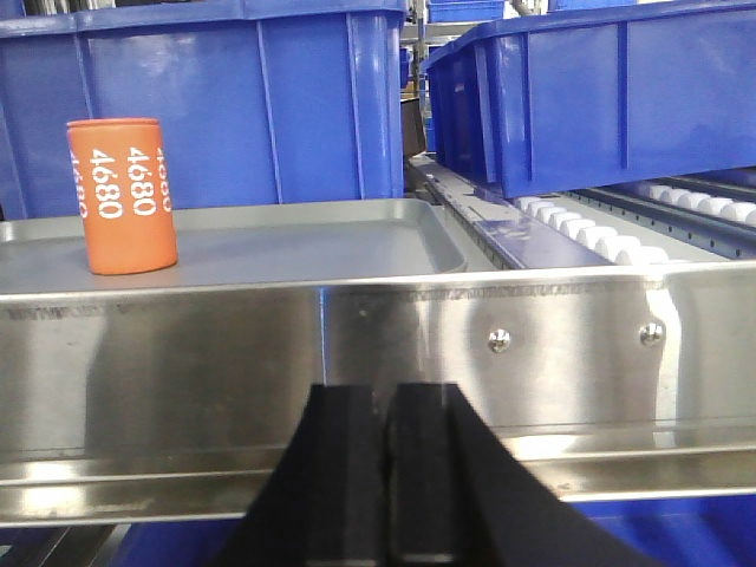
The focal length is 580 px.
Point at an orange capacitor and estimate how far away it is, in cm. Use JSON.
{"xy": [121, 195], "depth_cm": 31.7}
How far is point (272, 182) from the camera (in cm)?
48.3
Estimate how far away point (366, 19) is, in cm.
44.3
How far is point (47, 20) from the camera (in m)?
0.434
